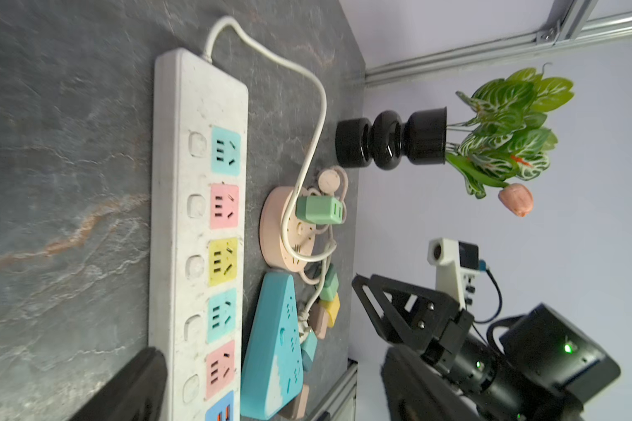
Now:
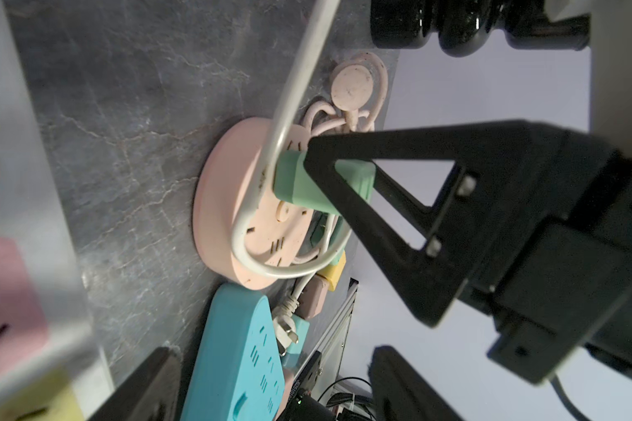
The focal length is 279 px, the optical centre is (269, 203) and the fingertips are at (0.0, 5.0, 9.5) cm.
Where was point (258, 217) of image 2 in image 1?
[290, 224]
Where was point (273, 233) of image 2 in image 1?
[296, 239]
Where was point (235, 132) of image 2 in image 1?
[277, 190]
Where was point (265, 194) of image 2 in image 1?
[293, 215]
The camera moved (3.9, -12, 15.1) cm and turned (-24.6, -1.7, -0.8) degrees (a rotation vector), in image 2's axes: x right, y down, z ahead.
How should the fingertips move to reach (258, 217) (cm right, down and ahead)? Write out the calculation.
Match in image 1: (290, 224)
Lens distortion: small
With the camera's turn undone = (290, 224) rotated by (24.6, 1.7, 0.8) degrees = (301, 100)
Disparity in y = 100 - 217 = -117 px
Pixels from centre = 100 - 203 = -103 px
Depth = (focal length * move down - pixels from centre * move ahead) / disparity = (279 * (-12) - (-103) * 15.1) / (-117) = (-3348 - (-1555.3)) / (-117) = -1792.7 / (-117) = 15.3 cm
Right of the camera = (x - centre x) * depth / focal length = (258 - 269) * 15.3 / 279 = -0.6 cm
Down from the camera = (y - centre y) * depth / focal length = (217 - 203) * 15.3 / 279 = 0.8 cm
From the fingertips = (right, down, depth) - fingertips = (-0.6, 0.8, 15.3) - (0.0, 5.0, 9.5) = (-0.6, -4.2, 5.8) cm
Between the fingers? no
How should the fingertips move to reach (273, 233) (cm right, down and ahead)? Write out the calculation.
Match in image 1: (296, 239)
Lens distortion: small
With the camera's turn undone = (296, 239) rotated by (24.6, 1.7, 0.8) degrees = (306, 117)
Disparity in y = 117 - 233 = -116 px
Pixels from centre = 117 - 203 = -86 px
Depth = (focal length * move down - pixels from centre * move ahead) / disparity = (279 * (-12) - (-86) * 15.1) / (-116) = (-3348 - (-1298.6)) / (-116) = -2049.4 / (-116) = 17.7 cm
Right of the camera ≈ 0.3 cm
Down from the camera ≈ 1.7 cm
From the fingertips = (right, down, depth) - fingertips = (0.3, 1.7, 17.7) - (0.0, 5.0, 9.5) = (0.3, -3.3, 8.2) cm
Between the fingers? no
